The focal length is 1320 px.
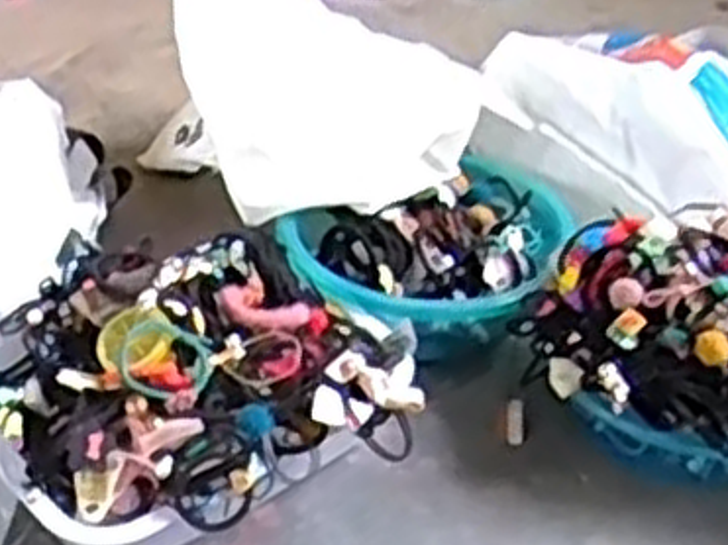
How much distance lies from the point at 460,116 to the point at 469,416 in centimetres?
25.6

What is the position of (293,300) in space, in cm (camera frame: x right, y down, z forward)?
(-4.9, 2.0, 89.0)

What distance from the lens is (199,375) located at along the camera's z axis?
820 mm

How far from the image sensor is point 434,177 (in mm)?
1067

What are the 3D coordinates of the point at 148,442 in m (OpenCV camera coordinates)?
(-0.131, 0.103, 0.783)

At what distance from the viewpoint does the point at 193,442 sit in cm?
78.8

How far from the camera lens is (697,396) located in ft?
2.859

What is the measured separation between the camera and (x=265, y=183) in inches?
42.01

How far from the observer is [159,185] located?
118.6 centimetres

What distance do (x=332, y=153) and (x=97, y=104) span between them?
1.142 ft

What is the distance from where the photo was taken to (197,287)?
869 mm

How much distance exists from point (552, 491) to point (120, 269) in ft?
1.133

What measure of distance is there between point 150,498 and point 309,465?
10.9 cm

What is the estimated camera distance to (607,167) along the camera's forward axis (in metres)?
1.109

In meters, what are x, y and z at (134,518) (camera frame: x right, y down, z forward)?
(-0.140, 0.150, 0.785)

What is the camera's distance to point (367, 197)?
1.066 meters
